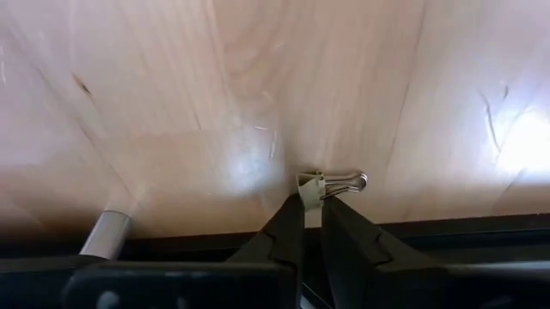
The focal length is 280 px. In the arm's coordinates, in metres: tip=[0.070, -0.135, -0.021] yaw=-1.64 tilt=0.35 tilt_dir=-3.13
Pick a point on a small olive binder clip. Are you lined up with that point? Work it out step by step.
Small olive binder clip: at (313, 184)
Where the gripper would land: (303, 206)
Gap right in the picture ≈ 0.003 m
Gap up in the picture ≈ 0.015 m
Picture right, in the arm's axes = (cos(yaw), sin(yaw)) = (cos(-1.64), sin(-1.64)) = (-0.069, -0.998)
Picture up, in the arm's axes = (-sin(yaw), cos(yaw)) = (0.998, -0.069)
Move = gap right * picture right + gap up * picture up = 0.003 * (-0.069, -0.998) + 0.015 * (0.998, -0.069) = (0.015, -0.004) m
Goal = tip + move = (0.070, -0.135) + (0.015, -0.004) = (0.085, -0.139) m
Distance to move = sqrt(0.015^2 + (-0.004)^2) = 0.016 m
Lined up (within 0.02 m)? 0.016 < 0.02, so yes
